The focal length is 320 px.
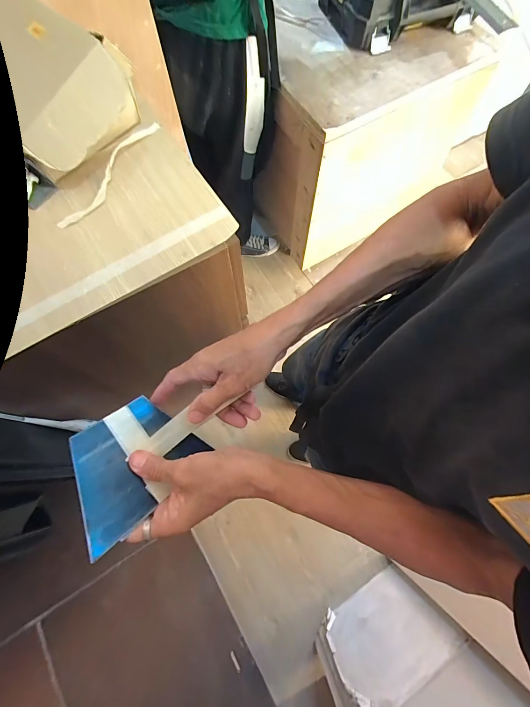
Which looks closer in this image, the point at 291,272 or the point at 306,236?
the point at 306,236

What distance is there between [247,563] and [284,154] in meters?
1.54

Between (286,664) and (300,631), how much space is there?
0.344 feet

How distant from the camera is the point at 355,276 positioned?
314mm

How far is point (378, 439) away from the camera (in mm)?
328

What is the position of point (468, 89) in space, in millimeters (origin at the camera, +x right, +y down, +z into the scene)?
(676, -878, 1059)

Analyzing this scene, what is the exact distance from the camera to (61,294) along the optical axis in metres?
0.48

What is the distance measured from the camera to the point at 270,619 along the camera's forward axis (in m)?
1.20

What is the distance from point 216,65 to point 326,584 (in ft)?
5.65

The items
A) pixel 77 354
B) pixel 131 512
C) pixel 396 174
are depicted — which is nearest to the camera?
pixel 131 512

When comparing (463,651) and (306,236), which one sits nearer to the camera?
(463,651)

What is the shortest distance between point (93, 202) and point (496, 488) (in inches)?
25.53

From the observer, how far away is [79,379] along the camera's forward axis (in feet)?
2.01

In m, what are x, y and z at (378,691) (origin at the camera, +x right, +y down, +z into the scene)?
(0.294, 0.875, 0.824)

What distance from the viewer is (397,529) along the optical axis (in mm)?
303

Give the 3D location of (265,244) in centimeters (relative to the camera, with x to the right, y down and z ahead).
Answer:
(0.4, -56.8, 166.4)

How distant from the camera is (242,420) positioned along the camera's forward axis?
1.134 ft

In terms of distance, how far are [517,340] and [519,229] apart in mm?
69

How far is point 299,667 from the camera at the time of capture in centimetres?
113.0

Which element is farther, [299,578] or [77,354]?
[299,578]

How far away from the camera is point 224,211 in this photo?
0.53 m

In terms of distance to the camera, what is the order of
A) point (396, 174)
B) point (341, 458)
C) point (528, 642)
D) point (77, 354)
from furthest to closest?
1. point (396, 174)
2. point (77, 354)
3. point (341, 458)
4. point (528, 642)

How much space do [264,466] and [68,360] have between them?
408 mm
